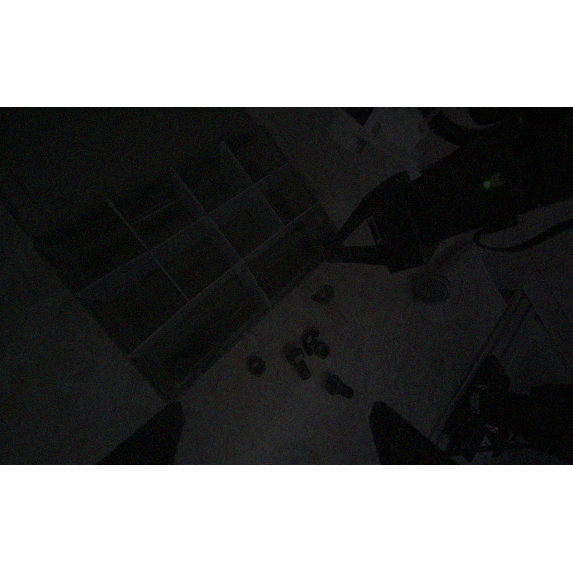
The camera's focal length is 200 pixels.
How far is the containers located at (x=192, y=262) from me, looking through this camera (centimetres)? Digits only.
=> 27.2
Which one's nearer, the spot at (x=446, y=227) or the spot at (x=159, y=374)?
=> spot at (x=446, y=227)
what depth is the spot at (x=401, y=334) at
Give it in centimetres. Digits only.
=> 36.7
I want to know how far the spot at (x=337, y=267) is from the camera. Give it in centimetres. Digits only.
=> 34.7
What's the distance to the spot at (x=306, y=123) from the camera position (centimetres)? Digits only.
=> 37.4
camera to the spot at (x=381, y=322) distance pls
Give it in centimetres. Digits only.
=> 35.8
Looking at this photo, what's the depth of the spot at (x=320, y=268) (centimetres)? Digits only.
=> 33.6
